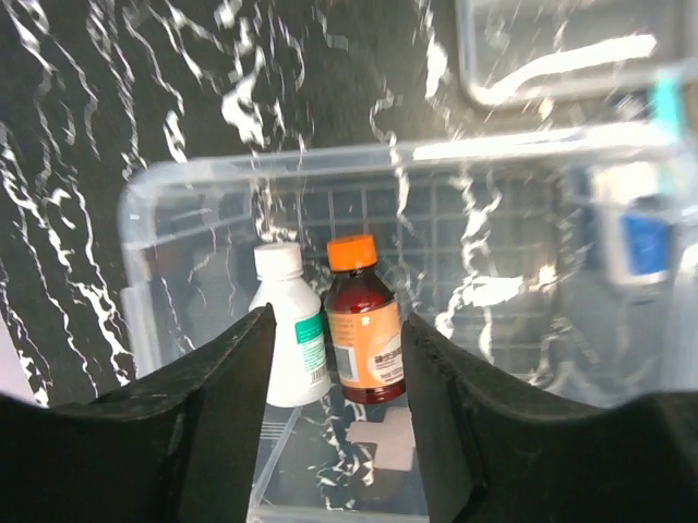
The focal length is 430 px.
For a two-finger grasp, how wide is the orange-capped bottle near x=360, y=302? Give it in millimetres. Roughly is fine. Reply in plain English.
The physical width of the orange-capped bottle near x=360, y=302 comes out to 42mm.
What would the orange-capped bottle near x=360, y=302 measure tip to tip? Give it in millimetres. Roughly is fine. Reply in plain English.
The real-world length of the orange-capped bottle near x=360, y=302 comes to approximately 101mm.
Estimate the distance that separates the orange cap near x=350, y=253 and the white bottle near x=299, y=380. Give it in millimetres. Roughly is fine. Reply in plain English.
Straight-line distance, the orange cap near x=350, y=253 to the white bottle near x=299, y=380: 86mm.
Would the orange cap make it through a 30mm-wide passage?
yes
